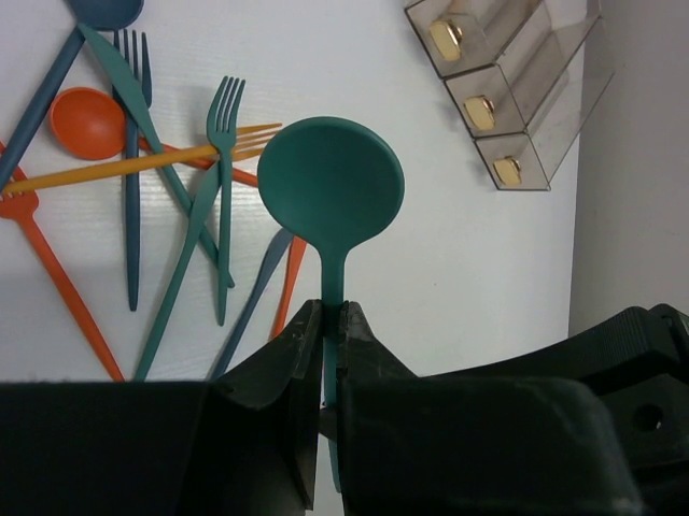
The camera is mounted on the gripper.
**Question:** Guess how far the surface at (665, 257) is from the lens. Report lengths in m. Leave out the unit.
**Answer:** 0.604

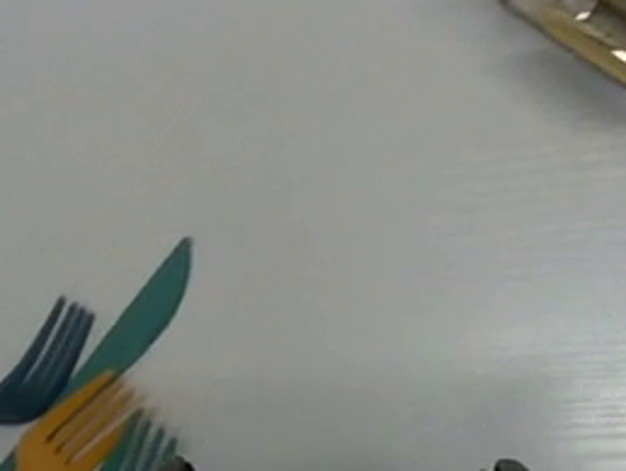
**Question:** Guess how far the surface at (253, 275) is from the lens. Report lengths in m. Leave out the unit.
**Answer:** 0.302

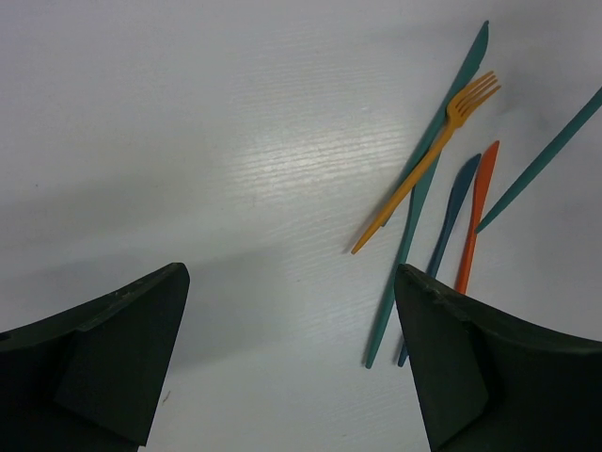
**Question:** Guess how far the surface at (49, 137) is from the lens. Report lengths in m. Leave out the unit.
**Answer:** 0.221

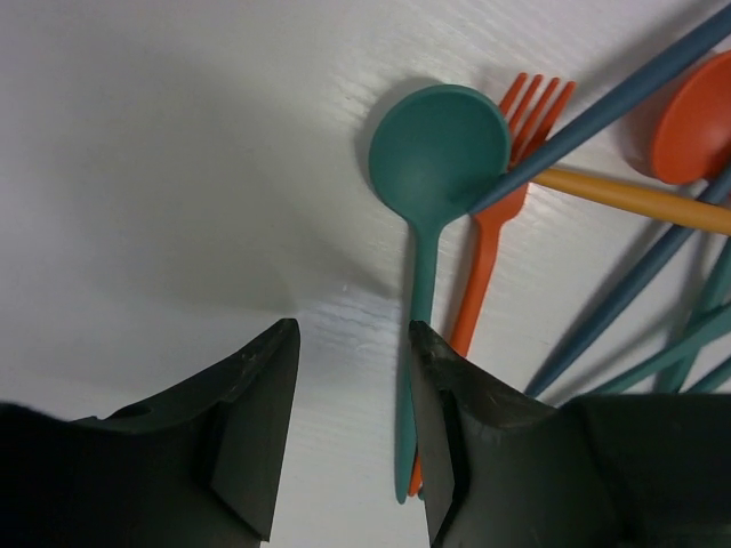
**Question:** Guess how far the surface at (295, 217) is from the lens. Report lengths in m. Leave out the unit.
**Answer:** 0.144

